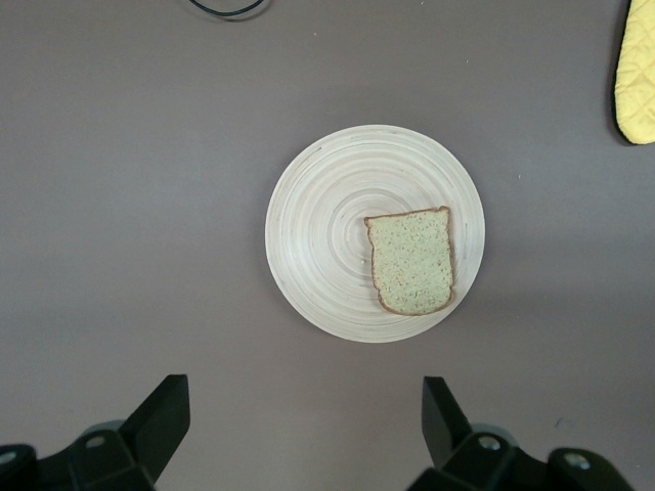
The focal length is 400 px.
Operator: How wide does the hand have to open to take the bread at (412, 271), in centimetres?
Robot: About 11.1 cm
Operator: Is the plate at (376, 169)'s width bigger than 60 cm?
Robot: No
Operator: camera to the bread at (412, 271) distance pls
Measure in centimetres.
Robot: About 55.1 cm
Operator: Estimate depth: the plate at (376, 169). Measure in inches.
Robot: About 22.1 in
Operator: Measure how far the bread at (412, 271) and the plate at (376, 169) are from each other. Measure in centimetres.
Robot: About 15.3 cm
